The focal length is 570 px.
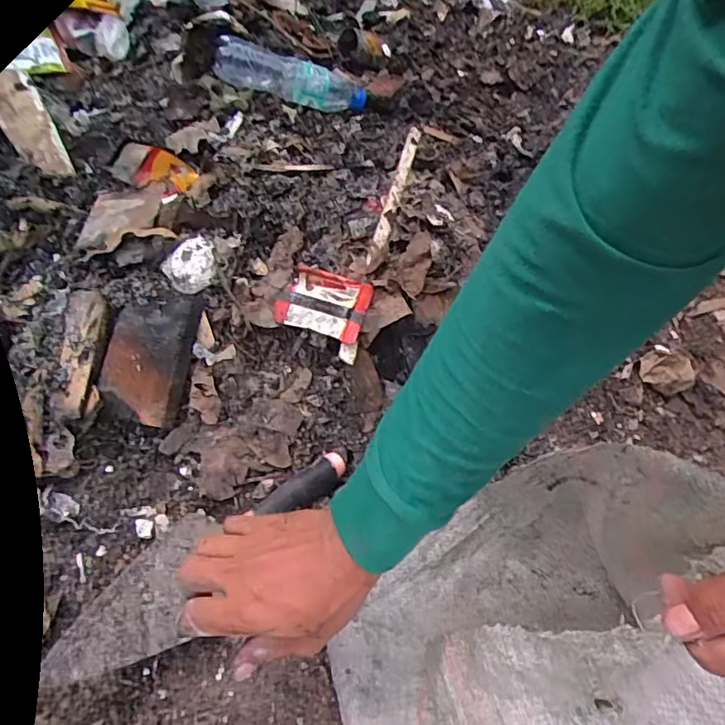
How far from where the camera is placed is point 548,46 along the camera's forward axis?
4.608 ft

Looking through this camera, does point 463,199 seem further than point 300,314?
Yes

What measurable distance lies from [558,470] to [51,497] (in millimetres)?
525

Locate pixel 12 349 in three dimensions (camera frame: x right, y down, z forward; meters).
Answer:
(-0.422, -0.015, 0.685)

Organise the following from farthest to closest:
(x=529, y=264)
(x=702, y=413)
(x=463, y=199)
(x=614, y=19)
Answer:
(x=614, y=19)
(x=463, y=199)
(x=702, y=413)
(x=529, y=264)

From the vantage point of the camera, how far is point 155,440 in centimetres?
64.3

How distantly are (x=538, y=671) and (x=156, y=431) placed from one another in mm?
453

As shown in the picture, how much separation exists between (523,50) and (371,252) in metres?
0.999

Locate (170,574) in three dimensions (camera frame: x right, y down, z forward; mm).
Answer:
(-185, 205, 548)

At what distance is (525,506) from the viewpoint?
1.858 feet

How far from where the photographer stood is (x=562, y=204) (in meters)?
0.272

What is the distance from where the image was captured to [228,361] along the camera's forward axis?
26.01 inches

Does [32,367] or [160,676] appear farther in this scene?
[32,367]

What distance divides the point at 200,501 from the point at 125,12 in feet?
2.721

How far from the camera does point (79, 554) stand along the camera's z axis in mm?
584

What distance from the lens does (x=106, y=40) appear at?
0.914m

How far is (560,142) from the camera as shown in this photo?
0.279 meters

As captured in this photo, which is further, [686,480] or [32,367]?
[32,367]

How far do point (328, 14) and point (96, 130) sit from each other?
2.261 ft

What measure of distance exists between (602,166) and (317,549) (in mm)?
297

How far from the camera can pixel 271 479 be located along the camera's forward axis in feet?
2.066

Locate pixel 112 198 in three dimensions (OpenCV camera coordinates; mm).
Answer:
(-347, -228, 786)

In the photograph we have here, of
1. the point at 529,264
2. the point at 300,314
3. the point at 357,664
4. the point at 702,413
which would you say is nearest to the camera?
the point at 529,264
